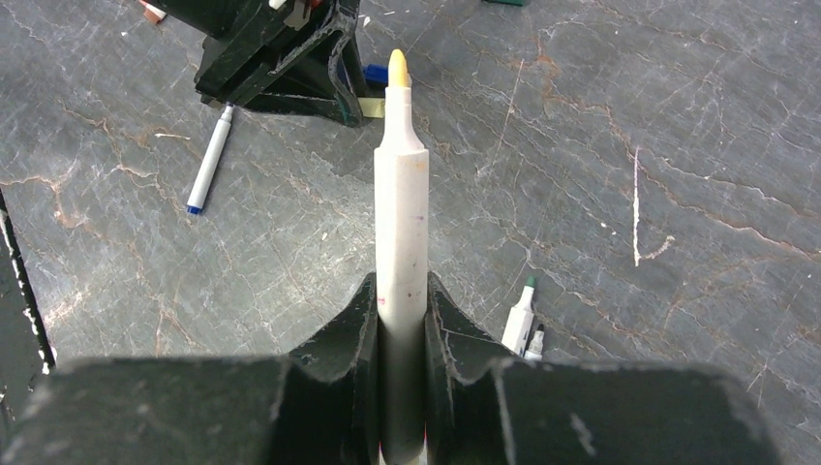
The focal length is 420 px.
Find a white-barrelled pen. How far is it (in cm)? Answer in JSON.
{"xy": [400, 155], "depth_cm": 8.9}
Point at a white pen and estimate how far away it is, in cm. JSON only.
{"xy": [224, 125], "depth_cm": 30.4}
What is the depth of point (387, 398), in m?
0.102
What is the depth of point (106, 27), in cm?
36.2
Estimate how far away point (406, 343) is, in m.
0.100
